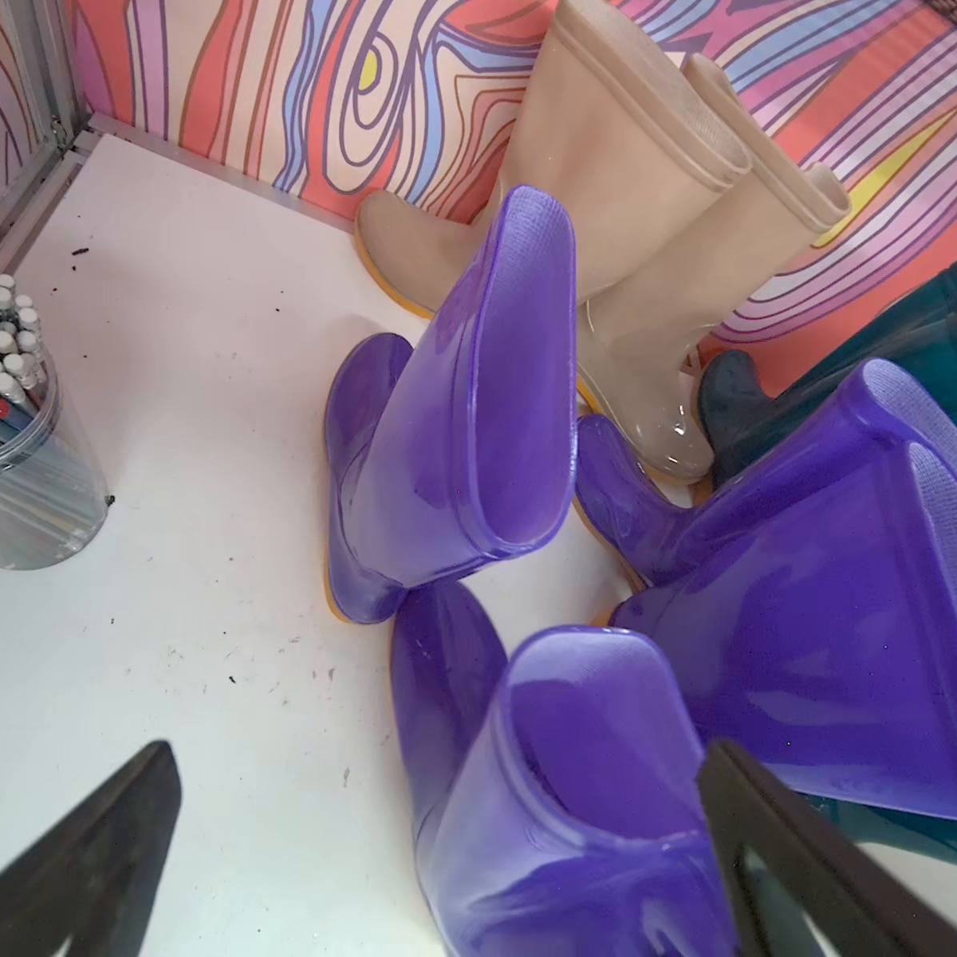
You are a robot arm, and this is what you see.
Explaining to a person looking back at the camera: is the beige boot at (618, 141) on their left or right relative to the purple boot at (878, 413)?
Right.
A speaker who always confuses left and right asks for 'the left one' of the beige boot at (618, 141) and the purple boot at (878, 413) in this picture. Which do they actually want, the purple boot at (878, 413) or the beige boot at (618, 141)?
The purple boot.
